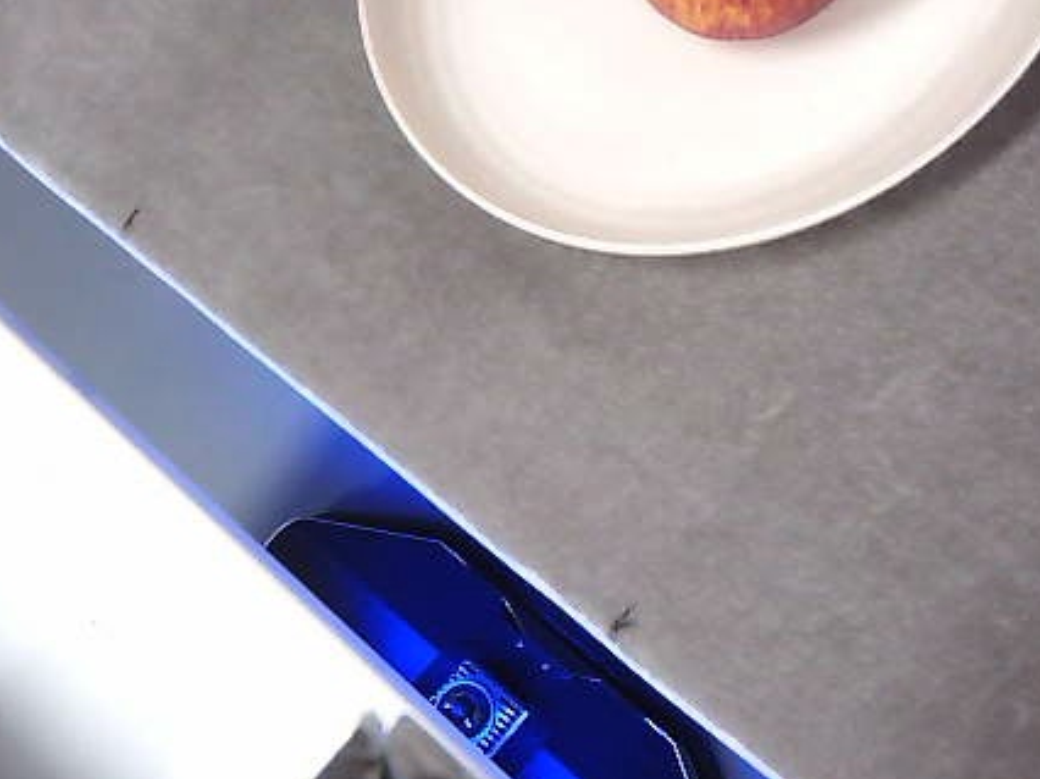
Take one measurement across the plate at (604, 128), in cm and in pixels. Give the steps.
Real span ≈ 16.6 cm
Edge pixels: (386, 105), (994, 105)
Span in pixels = 994 - 386 = 608 px
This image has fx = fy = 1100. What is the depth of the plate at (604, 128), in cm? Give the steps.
Distance from the camera = focal length × real span / span in pixels = 1100 × 16.6 / 608 = 30.0 cm
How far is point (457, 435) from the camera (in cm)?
34.0
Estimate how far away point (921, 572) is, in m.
0.292
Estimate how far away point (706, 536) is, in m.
0.312
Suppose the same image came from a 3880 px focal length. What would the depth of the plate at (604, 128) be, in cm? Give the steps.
Distance from the camera = focal length × real span / span in pixels = 3880 × 16.6 / 608 = 105.9 cm
